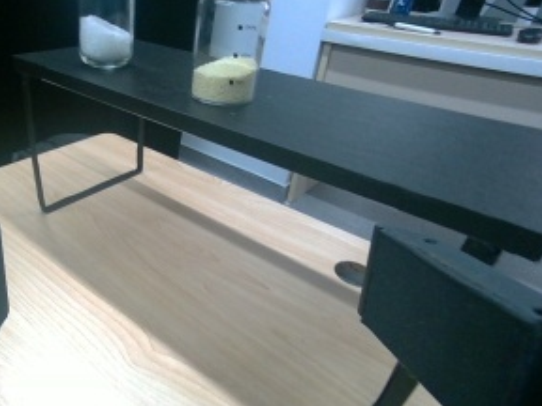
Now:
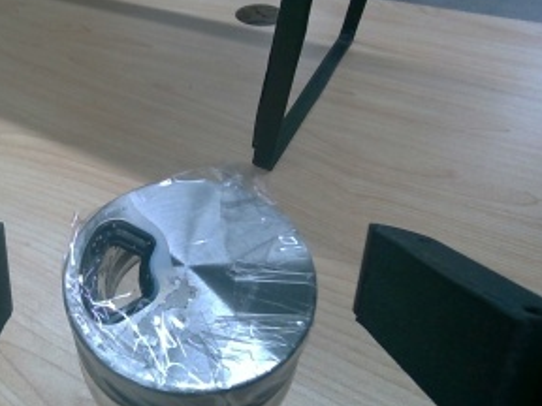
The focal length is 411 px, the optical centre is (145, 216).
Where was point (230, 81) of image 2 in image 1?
[337, 341]
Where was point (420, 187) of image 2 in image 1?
out of view
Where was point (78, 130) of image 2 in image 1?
[208, 360]
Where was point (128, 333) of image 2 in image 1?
out of view
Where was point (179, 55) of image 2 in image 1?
[292, 302]
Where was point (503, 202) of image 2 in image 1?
out of view
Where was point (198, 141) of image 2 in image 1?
[311, 399]
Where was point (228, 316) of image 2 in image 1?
out of view
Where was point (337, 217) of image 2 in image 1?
out of view
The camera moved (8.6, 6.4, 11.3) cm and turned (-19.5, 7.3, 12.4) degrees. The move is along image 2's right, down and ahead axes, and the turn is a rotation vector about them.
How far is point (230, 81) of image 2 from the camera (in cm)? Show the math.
In image 1: (337, 341)
Lens distortion: small
Without the rotation = (337, 341) rotated by (19.5, -7.3, -12.4) degrees = (278, 161)
Shift in y = 161 - 81 = 80 px
Pixels from centre = 161 - 216 = -55 px
Depth = (focal length × move down - pixels from centre × move ahead) / shift = (411 × 6.4 - (-55) × 11.3) / 80 = (2630.4 - (-621.5)) / 80 = 3251.9 / 80 = 40.6 cm
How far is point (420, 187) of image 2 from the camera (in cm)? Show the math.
In image 1: out of view, so can't triangulate
Depth ≈ 29.8 cm
